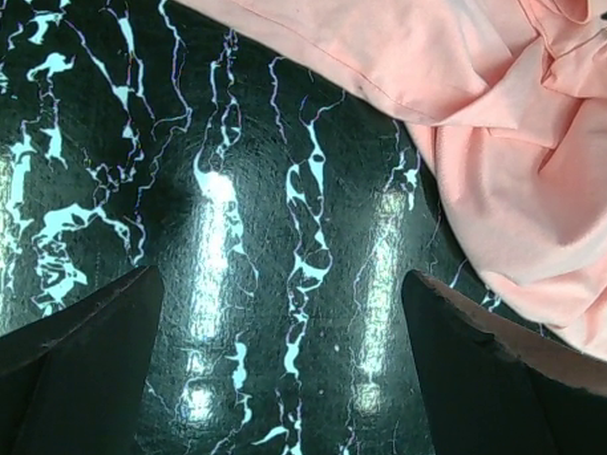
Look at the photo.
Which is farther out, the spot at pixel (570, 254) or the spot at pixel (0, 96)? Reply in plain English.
It's the spot at pixel (570, 254).
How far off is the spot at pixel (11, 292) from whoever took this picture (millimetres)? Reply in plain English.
Looks like 259 mm.
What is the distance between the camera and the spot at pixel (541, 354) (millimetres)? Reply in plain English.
Depth: 88 mm.
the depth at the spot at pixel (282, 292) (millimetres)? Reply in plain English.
Around 314 mm.
